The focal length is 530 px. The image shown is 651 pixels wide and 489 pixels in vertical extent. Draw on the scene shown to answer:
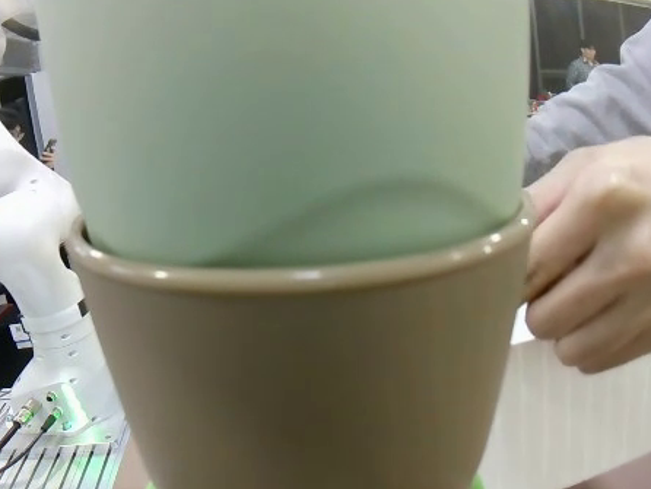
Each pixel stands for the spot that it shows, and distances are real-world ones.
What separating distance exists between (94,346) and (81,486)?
23.4 centimetres

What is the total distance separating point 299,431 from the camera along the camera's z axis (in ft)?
0.22

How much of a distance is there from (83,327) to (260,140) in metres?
0.81

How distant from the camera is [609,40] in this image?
5.97 meters

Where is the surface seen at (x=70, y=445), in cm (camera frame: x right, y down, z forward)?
(-40.1, 31.3, 71.5)

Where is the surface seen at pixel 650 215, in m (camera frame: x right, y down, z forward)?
(0.123, -0.014, 0.172)

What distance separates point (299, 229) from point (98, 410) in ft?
2.75

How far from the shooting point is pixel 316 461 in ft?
0.22

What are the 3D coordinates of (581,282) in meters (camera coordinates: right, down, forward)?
(0.097, 0.012, 0.183)

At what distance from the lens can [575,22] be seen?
5.90 meters

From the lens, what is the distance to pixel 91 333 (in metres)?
0.77

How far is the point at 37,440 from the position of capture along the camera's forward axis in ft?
2.24

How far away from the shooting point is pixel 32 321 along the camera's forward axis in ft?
2.37

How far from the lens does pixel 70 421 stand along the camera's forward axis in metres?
0.73

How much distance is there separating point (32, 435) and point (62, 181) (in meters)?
0.41

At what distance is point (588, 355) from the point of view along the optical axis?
0.621 ft
